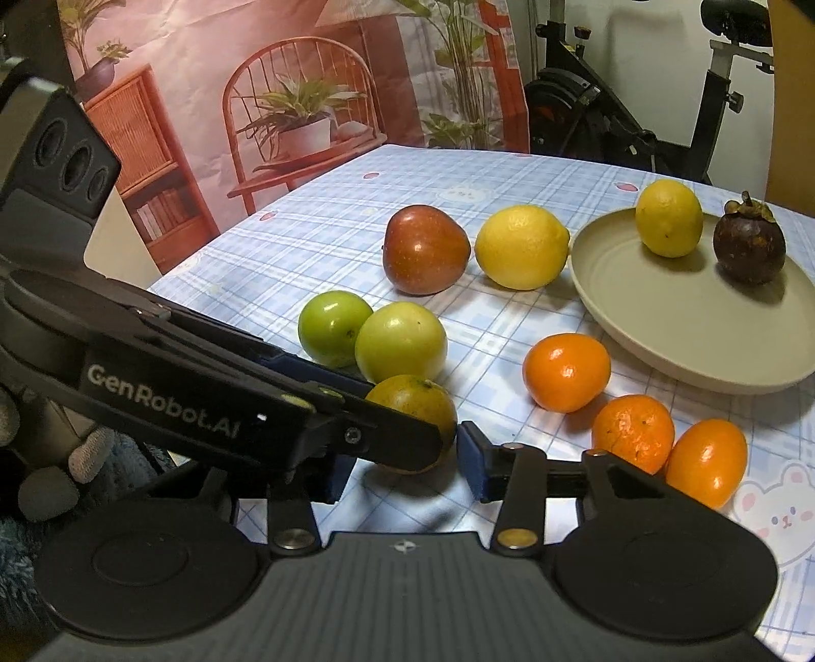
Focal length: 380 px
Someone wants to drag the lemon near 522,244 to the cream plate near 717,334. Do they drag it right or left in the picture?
right
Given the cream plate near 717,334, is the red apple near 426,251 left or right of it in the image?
left
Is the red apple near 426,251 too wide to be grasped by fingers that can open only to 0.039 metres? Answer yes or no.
Yes
